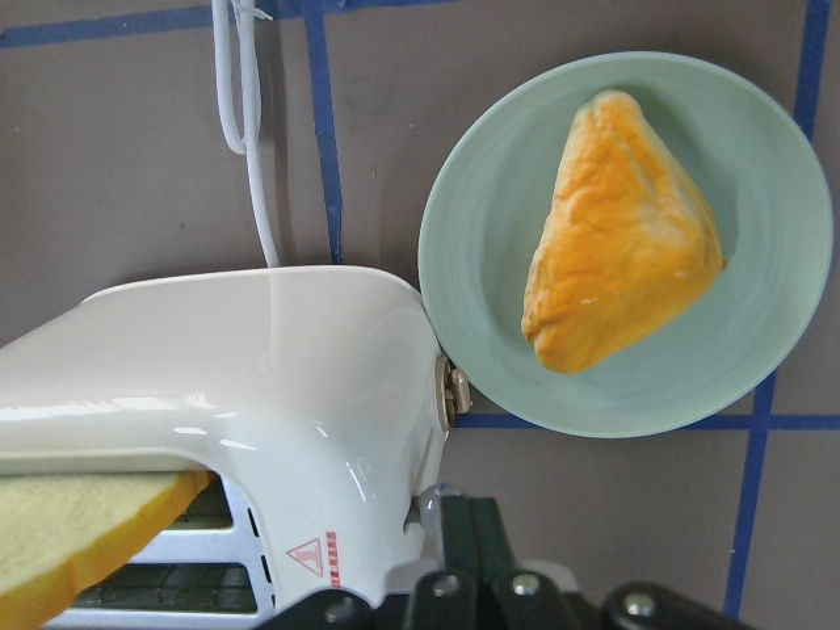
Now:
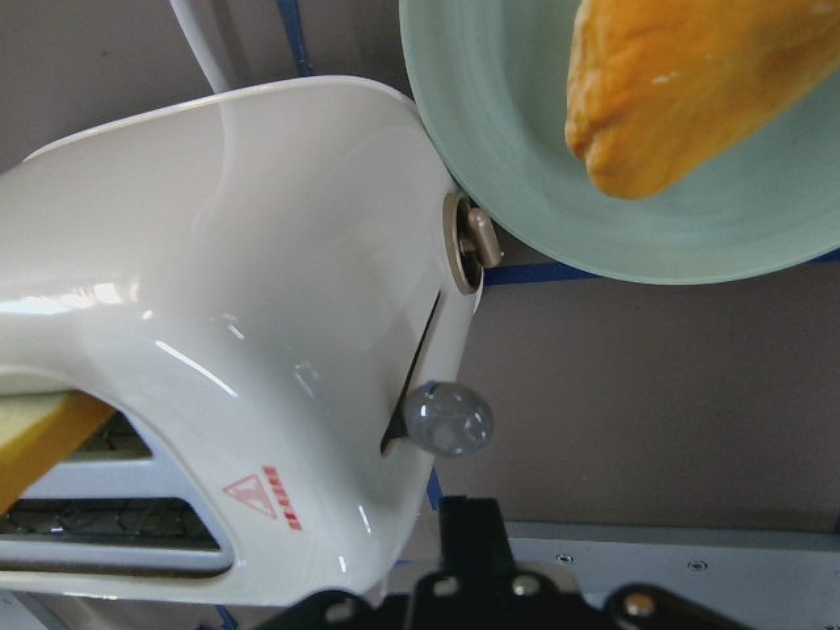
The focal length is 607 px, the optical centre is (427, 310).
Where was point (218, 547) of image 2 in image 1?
[256, 609]
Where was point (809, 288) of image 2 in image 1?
[685, 449]
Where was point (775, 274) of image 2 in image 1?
[661, 437]
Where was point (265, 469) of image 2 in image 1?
[328, 534]
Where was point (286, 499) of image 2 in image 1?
[336, 559]
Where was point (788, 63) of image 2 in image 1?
[662, 300]
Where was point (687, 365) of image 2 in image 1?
[599, 505]
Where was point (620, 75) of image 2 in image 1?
[561, 294]
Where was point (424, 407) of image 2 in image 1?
[430, 502]
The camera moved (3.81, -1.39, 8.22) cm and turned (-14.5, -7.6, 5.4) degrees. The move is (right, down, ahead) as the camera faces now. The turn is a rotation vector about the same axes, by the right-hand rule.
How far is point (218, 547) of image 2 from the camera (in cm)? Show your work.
Same point in image 1: (256, 609)
Lens distortion: small
Corrected for the turn = (256, 609) rotated by (14.5, 7.6, -5.4) degrees = (370, 441)
Parallax in x = 370 - 218 = 152 px
Pixels from centre = 370 - 427 = -57 px
Depth = (focal length × move right - pixels from centre × move ahead) / parallax = (607 × 3.81 - (-57) × 8.22) / 152 = (2312.67 - (-468.54)) / 152 = 2781.21 / 152 = 18.3 cm
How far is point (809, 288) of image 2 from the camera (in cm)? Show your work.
Same point in image 1: (685, 449)
Lens distortion: small
Corrected for the turn = (685, 449) rotated by (14.5, 7.6, -5.4) degrees = (785, 267)
Parallax in x = 785 - 809 = -24 px
Pixels from centre = 785 - 427 = 358 px
Depth = (focal length × move right - pixels from centre × move ahead) / parallax = (607 × 3.81 - 358 × 8.22) / (-24) = (2312.67 - 2942.76) / (-24) = -630.09 / (-24) = 26.3 cm
